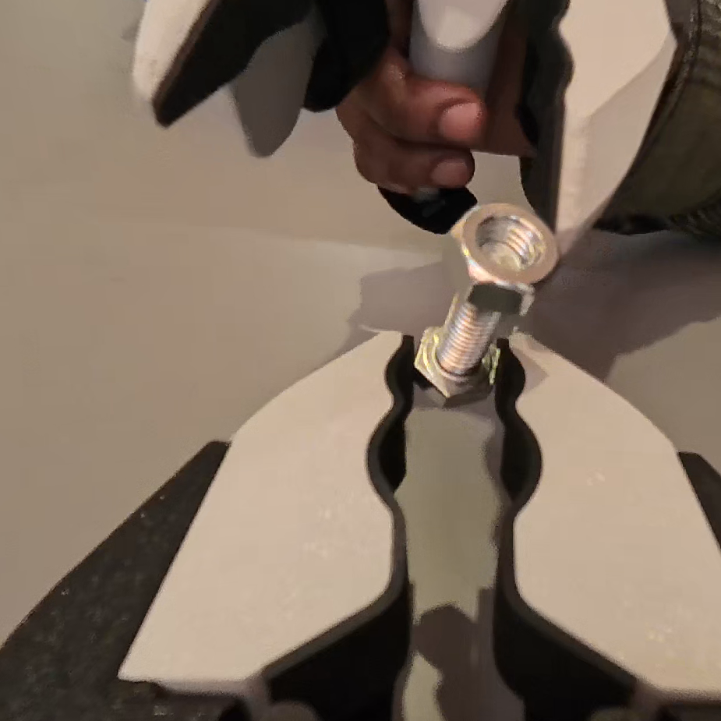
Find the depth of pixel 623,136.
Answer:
Roughly 10.9 cm
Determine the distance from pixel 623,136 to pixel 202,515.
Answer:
Roughly 9.4 cm
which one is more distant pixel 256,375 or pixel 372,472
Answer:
Pixel 256,375
